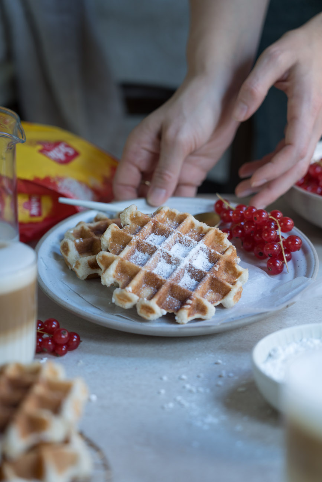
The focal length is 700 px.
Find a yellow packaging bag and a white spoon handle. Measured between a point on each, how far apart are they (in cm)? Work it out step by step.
Yellow packaging bag: at (58, 177), depth ≈ 62.3 cm
White spoon handle: at (103, 205), depth ≈ 58.9 cm
Difference in the image plane ≈ 5.1 cm
Depth difference = 62.3 - 58.9 = 3.4 cm
Straight-line distance = √(difference in the image plane² + depth difference²) = √(5.1² + 3.4²) = 6.1 cm
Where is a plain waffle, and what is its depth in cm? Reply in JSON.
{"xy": [170, 265], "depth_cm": 51.3}
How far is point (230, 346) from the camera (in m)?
0.47
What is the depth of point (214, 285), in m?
0.49
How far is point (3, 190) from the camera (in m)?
0.51
